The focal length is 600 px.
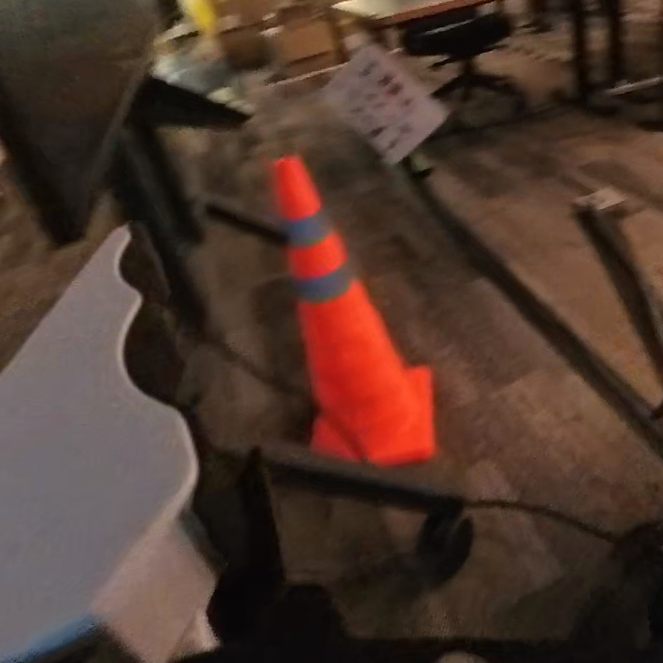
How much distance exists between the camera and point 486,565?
3.763 ft

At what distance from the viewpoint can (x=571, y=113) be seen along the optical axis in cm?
287.0

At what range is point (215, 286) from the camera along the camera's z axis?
7.851 ft

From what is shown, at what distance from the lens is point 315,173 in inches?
122.41

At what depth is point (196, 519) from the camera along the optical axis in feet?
0.245

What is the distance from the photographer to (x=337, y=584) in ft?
4.038

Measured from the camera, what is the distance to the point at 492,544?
1.175m
